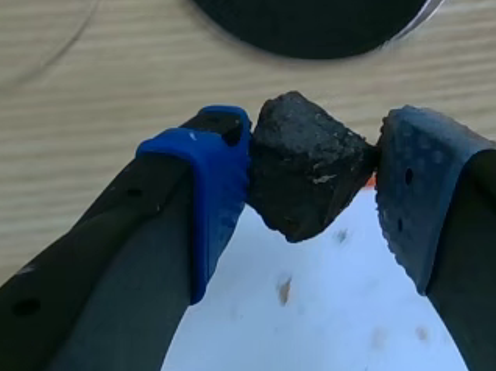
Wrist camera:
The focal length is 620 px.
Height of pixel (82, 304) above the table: 4.0 in
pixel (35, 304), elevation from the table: 3.9 in
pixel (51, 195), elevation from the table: 0.0 in
